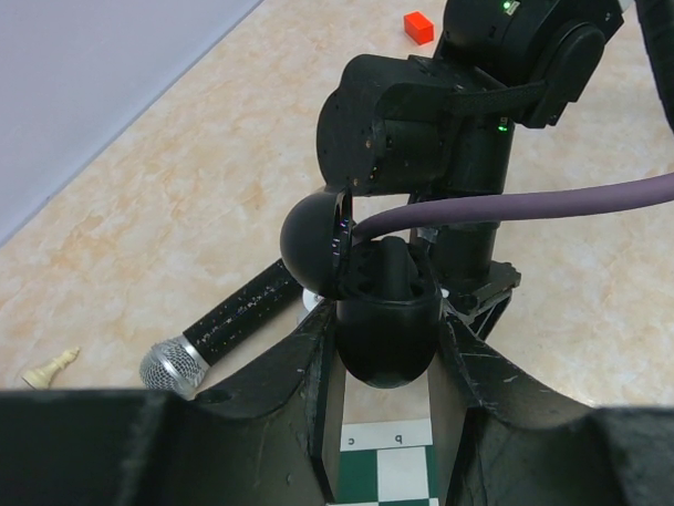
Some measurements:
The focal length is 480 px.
How far does the camera sit from the spot at pixel [631, 233]?

about 43.9 cm

Taking depth into account, what's the distance between the spot at pixel [631, 233] and the spot at pixel [84, 181]?

about 64.3 cm

Where along the depth axis is the spot at pixel [669, 78], counting from the camera?

about 6.3 cm

Does the spot at pixel [515, 375] appear deeper in the image than the spot at pixel [376, 134]?

no

